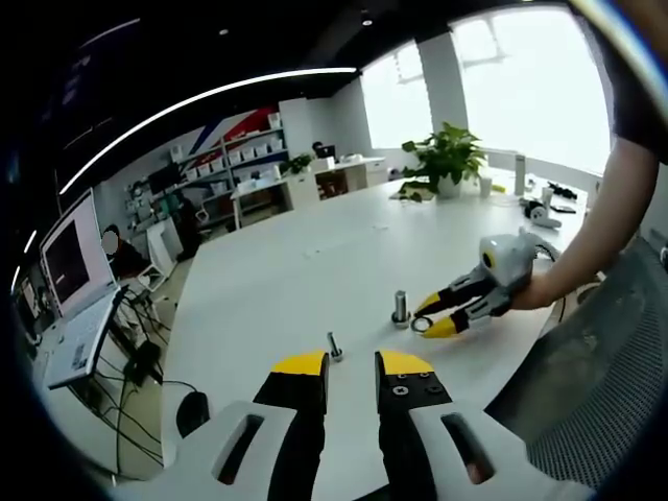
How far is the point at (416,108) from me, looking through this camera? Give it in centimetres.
roughly 263.8 centimeters
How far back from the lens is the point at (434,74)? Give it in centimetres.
roughly 197.2 centimeters
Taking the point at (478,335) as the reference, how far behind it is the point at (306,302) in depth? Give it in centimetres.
roughly 16.5 centimeters
